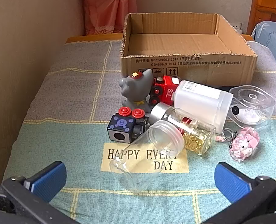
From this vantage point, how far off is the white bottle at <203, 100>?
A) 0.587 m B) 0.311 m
B
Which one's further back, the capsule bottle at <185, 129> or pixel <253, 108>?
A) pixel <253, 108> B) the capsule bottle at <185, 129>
A
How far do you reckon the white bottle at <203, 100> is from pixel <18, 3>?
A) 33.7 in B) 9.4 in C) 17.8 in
C
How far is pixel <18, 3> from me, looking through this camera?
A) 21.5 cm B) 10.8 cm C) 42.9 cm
C
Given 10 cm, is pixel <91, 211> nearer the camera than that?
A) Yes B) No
B
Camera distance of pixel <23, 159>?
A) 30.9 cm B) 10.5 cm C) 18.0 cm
A
